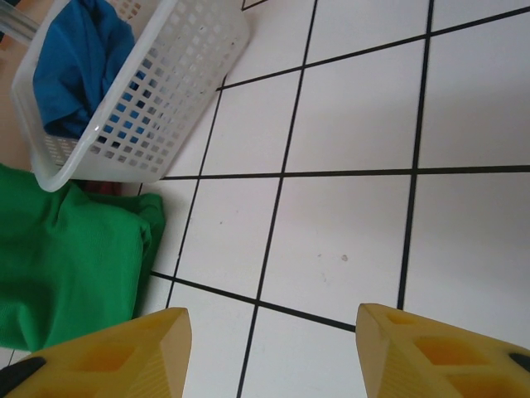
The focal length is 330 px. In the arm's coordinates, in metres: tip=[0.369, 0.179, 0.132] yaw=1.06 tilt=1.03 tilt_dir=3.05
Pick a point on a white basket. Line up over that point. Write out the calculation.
White basket: at (190, 43)
Going straight down, the gripper lands at: (394, 336)
Offset right in the picture ~ -0.107 m
Offset up in the picture ~ 0.234 m
Picture right, in the arm's axes = (cos(yaw), sin(yaw)) = (cos(1.06), sin(1.06)) = (0.489, 0.872)
Picture up, in the arm's axes = (-sin(yaw), cos(yaw)) = (-0.872, 0.489)
Move = offset right * picture right + offset up * picture up = -0.107 * (0.489, 0.872) + 0.234 * (-0.872, 0.489) = (-0.256, 0.021) m
New position = tip + move = (0.369, 0.179) + (-0.256, 0.021) = (0.113, 0.200) m
Distance to move = sqrt((-0.256)**2 + 0.021**2) = 0.257 m
Lined up already (within 0.02 m)? 0.257 >= 0.02, so no
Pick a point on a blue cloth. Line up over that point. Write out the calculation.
Blue cloth: at (89, 43)
Going straight down, the gripper lands at: (394, 336)
Offset right in the picture ~ -0.258 m
Offset up in the picture ~ 0.320 m
Picture right, in the arm's axes = (cos(yaw), sin(yaw)) = (cos(1.06), sin(1.06)) = (0.489, 0.872)
Picture up, in the arm's axes = (-sin(yaw), cos(yaw)) = (-0.872, 0.489)
Move = offset right * picture right + offset up * picture up = -0.258 * (0.489, 0.872) + 0.320 * (-0.872, 0.489) = (-0.405, -0.068) m
New position = tip + move = (0.369, 0.179) + (-0.405, -0.068) = (-0.036, 0.111) m
Distance to move = sqrt((-0.405)**2 + (-0.068)**2) = 0.411 m
Lined up already (within 0.02 m)? 0.411 >= 0.02, so no
